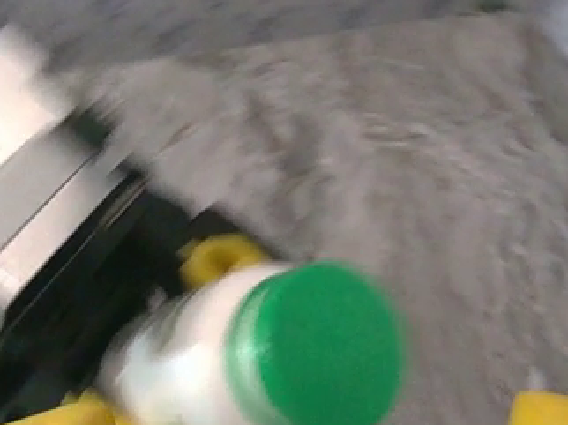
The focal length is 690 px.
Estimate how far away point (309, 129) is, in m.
0.66
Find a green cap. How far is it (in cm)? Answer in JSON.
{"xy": [313, 346], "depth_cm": 14.8}
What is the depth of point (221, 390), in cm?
15.9
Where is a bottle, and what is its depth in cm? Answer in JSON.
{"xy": [274, 364], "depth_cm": 14.2}
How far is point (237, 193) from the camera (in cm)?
60.0
